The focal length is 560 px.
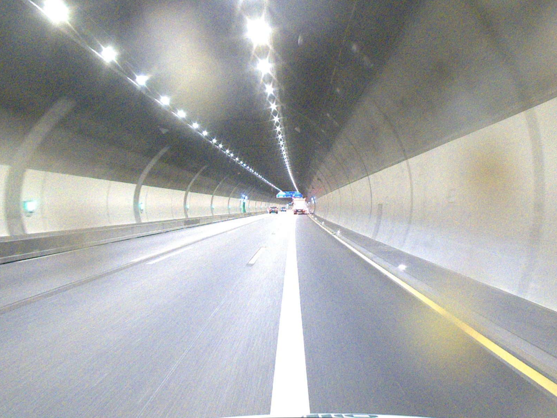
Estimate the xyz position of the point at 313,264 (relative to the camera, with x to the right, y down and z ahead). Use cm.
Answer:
(96, 143, 1516)

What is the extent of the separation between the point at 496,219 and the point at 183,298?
6.19 metres

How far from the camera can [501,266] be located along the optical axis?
10.3m

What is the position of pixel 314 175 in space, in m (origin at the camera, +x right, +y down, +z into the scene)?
(4.54, -4.00, 70.05)

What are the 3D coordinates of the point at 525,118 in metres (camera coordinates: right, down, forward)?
(4.19, -1.47, 9.36)

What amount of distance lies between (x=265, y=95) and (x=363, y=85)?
15244 mm

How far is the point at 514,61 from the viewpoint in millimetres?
9026

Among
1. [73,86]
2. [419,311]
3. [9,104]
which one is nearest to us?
[419,311]

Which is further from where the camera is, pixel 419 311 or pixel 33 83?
pixel 33 83

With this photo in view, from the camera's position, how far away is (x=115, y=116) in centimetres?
3165

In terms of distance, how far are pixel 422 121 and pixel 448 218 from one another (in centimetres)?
280

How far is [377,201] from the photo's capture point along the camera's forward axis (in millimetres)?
27044

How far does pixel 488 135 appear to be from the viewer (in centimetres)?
1115

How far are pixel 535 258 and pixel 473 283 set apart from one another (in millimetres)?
1842

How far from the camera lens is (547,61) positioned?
318 inches

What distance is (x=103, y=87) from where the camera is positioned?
2727cm

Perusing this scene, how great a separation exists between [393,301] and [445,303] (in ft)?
2.77

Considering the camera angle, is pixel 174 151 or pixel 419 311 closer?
pixel 419 311

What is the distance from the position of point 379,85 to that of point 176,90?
17.7 m

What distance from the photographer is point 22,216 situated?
2690 centimetres

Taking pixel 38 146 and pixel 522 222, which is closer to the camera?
pixel 522 222

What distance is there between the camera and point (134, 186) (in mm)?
44714

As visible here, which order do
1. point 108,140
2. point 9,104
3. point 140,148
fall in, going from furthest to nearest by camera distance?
point 140,148, point 108,140, point 9,104
